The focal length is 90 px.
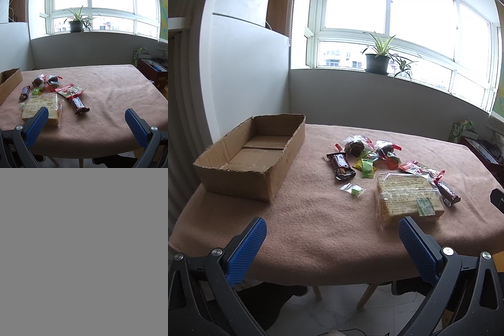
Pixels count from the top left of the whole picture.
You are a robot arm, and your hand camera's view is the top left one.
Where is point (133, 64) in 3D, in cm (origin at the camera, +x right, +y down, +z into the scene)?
(54.2, -21.4, 89.3)

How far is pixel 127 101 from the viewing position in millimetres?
258

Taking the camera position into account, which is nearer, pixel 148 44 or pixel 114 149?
pixel 114 149

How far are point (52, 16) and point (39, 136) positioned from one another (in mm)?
1676

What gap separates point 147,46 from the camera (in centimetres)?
82.2

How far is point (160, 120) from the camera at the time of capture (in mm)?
172

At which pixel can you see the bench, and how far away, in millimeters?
[115,92], 298 millimeters

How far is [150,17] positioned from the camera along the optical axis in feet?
3.772

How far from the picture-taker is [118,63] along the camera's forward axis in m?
0.936

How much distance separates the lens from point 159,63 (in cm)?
72.1

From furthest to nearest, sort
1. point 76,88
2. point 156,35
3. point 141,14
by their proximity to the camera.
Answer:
point 156,35 → point 141,14 → point 76,88

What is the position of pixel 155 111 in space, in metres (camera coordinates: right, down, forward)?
(0.208, 0.082, 0.202)

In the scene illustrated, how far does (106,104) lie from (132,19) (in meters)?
1.825

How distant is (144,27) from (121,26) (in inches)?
21.58

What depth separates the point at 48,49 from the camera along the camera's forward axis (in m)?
0.832

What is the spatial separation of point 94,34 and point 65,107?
76.0 centimetres

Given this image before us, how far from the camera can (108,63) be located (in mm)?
936

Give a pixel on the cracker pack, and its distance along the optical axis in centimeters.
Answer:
(38, 102), 22.4 centimeters

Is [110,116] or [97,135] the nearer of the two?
[97,135]
